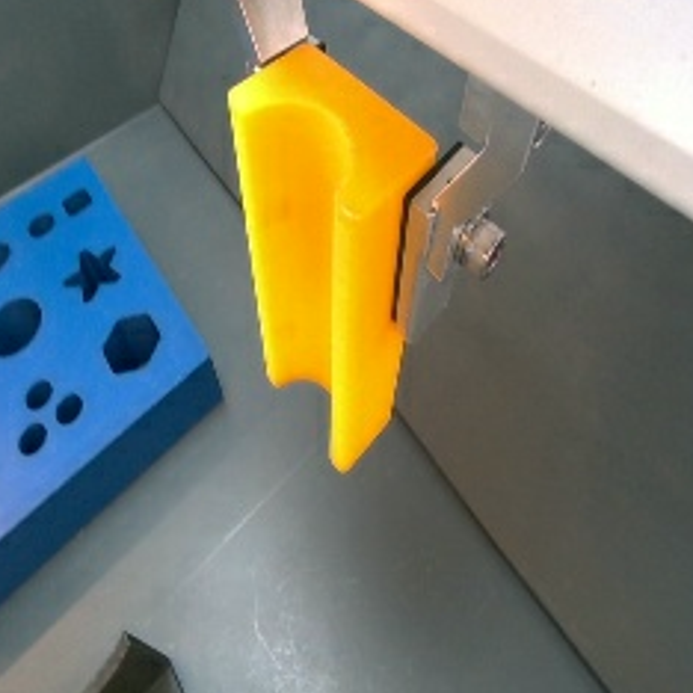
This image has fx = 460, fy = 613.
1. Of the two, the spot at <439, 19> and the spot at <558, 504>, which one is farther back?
the spot at <558, 504>
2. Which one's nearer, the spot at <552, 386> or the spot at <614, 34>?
the spot at <614, 34>
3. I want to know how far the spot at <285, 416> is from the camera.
37.5 centimetres
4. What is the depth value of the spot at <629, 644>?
28.4 centimetres
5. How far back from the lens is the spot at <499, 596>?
32.0 centimetres
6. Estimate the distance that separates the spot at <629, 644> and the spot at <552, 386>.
12.2 centimetres
